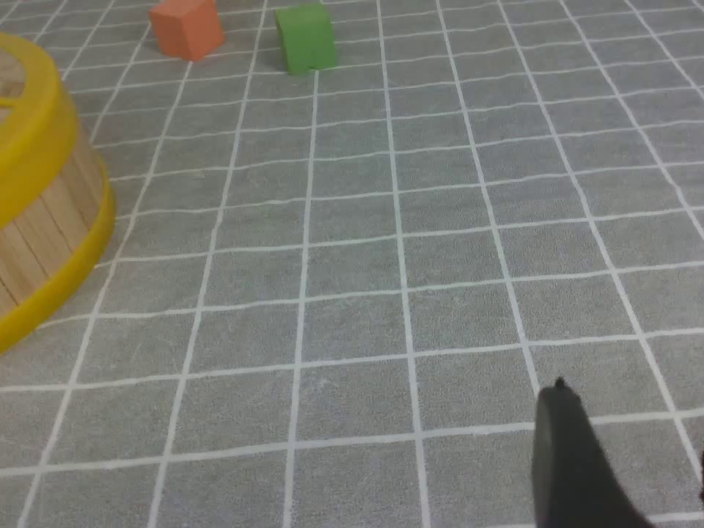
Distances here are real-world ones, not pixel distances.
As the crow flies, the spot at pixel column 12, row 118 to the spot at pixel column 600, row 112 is 32.7 centimeters.
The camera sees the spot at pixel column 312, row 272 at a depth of 33.6 centimeters.
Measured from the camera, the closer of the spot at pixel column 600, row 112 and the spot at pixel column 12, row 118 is the spot at pixel column 12, row 118.
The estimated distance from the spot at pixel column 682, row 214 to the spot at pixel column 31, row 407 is 32.2 centimeters.
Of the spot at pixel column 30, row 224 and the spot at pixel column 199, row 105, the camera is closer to the spot at pixel column 30, row 224.
